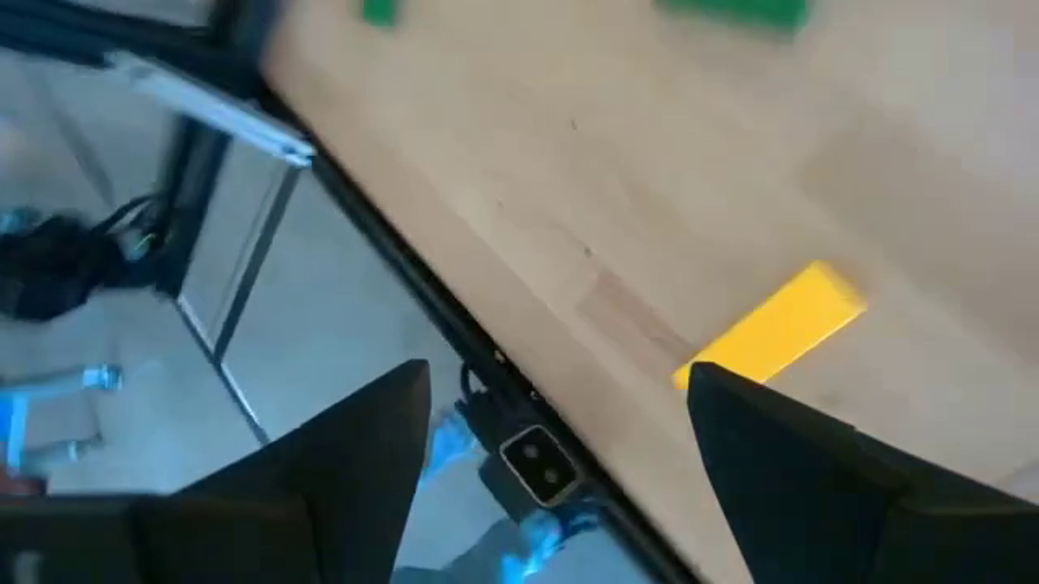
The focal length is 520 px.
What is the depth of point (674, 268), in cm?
28.3
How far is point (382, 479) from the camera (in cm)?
7.6
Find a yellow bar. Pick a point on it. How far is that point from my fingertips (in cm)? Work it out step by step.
Where the fingertips would meet: at (568, 376), depth ≈ 10.9 cm
Yellow bar: at (771, 330), depth ≈ 24.6 cm
Ahead = object depth - fingertip depth = 24.6 - 10.9 = 13.7 cm
Right of the fingertips ≈ 11.0 cm
Down from the fingertips ≈ 0.2 cm
Straight-line distance = sqrt(ahead^2 + right^2 + down^2) = sqrt(13.7^2 + 11.0^2 + 0.2^2) = 17.6 cm
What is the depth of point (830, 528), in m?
0.065
